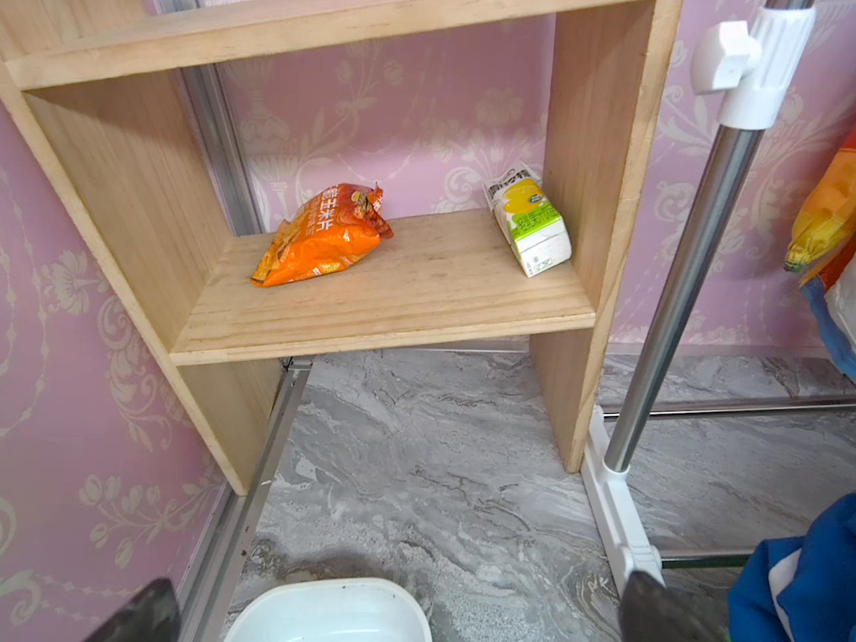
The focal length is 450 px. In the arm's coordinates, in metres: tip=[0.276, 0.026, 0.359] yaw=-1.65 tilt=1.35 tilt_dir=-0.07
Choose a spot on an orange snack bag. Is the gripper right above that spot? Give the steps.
Orange snack bag: at (319, 236)
Spot straight below the gripper: below the image
Offset right in the image ≈ -0.078 m
Offset up in the image ≈ 0.344 m
Image right, in the arm's axes = (cos(yaw), sin(yaw)) = (cos(-1.65), sin(-1.65)) = (-0.079, -0.997)
Image up, in the arm's axes = (-sin(yaw), cos(yaw)) = (0.997, -0.079)
Move = offset right * image right + offset up * image up = -0.078 * (-0.079, -0.997) + 0.344 * (0.997, -0.079) = (0.349, 0.051) m
New position = tip + move = (0.276, 0.026) + (0.349, 0.051) = (0.625, 0.077) m
Length of the move = sqrt(0.349^2 + 0.051^2) = 0.353 m
Lined up (within 0.02 m)? 0.353 >= 0.02, so no
